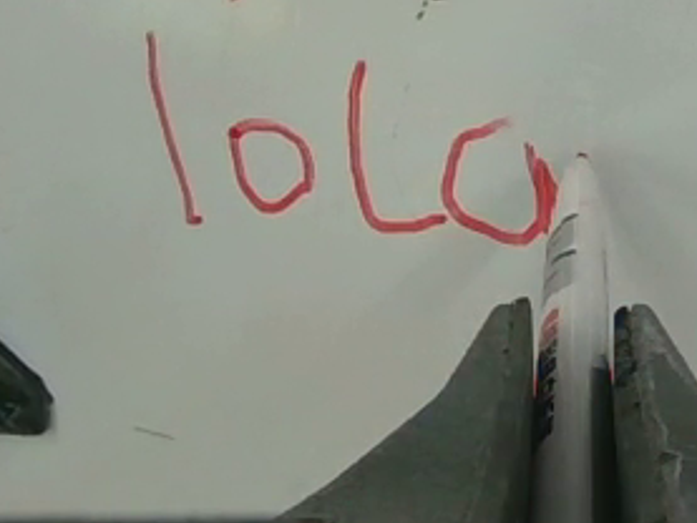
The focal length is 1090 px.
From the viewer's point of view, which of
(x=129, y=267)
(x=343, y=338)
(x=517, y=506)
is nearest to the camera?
(x=517, y=506)

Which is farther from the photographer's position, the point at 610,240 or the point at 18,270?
the point at 18,270

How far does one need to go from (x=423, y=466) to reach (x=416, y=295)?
0.154m

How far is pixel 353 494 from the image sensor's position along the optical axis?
0.285 ft

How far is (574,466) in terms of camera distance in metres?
0.108

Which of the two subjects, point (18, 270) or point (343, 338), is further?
point (18, 270)

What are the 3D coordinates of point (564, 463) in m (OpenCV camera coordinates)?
(0.022, 0.020, 0.109)

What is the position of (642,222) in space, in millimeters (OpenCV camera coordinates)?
(59, -8, 211)

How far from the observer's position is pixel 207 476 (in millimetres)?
296

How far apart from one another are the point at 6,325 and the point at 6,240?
0.084 ft

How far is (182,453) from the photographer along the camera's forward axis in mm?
297

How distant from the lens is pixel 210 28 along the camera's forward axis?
24.3 centimetres

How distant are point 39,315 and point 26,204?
0.031 metres

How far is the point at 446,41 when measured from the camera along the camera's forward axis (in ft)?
0.713

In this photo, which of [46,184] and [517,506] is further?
[46,184]

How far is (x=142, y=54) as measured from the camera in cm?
25.4

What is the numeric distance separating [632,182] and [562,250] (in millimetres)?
39

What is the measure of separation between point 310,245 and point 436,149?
41mm

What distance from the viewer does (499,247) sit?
22.9 centimetres

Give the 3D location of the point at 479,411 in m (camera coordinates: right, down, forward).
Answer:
(0.013, 0.014, 0.103)

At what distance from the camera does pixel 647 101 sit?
7.92 inches

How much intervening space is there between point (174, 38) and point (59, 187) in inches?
2.13

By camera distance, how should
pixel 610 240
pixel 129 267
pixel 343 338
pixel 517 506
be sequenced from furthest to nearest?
pixel 129 267 → pixel 343 338 → pixel 610 240 → pixel 517 506
